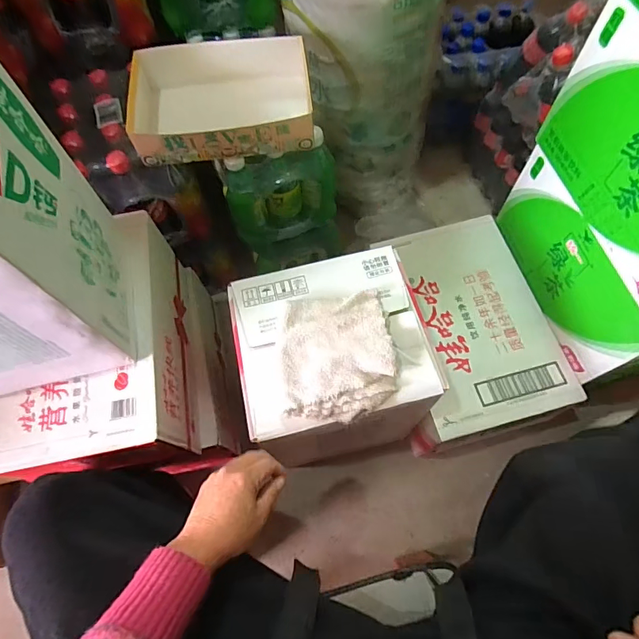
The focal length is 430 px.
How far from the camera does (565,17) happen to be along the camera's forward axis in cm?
83.8

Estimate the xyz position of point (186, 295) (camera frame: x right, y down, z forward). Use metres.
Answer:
(-0.251, -0.045, 0.817)

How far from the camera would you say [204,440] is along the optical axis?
2.463 feet

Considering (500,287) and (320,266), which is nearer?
(320,266)

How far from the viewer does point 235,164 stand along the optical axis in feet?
2.245

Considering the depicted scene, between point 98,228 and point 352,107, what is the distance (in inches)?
22.03

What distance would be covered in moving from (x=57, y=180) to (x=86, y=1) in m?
0.457

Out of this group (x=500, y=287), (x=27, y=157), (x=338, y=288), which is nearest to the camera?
(x=27, y=157)

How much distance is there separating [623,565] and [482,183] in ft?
3.637

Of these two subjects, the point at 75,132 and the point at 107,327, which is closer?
the point at 107,327

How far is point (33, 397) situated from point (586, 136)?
81.3 centimetres

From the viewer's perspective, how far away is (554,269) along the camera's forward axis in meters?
0.728

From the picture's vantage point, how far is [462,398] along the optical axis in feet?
2.363

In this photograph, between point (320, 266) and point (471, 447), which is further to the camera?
point (471, 447)

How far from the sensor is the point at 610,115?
0.540m

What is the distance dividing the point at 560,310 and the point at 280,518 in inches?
25.20

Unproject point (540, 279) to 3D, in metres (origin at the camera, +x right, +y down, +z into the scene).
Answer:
(0.395, -0.071, 0.773)

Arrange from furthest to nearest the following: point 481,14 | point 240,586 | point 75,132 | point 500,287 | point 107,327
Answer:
1. point 481,14
2. point 500,287
3. point 75,132
4. point 107,327
5. point 240,586

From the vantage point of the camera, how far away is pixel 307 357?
1.833ft

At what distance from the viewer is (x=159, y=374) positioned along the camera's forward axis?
577 mm

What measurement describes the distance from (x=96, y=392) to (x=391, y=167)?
797 millimetres

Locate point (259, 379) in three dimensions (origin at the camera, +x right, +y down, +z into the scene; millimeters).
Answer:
(-80, 80, 578)

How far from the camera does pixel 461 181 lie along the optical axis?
127.3 cm
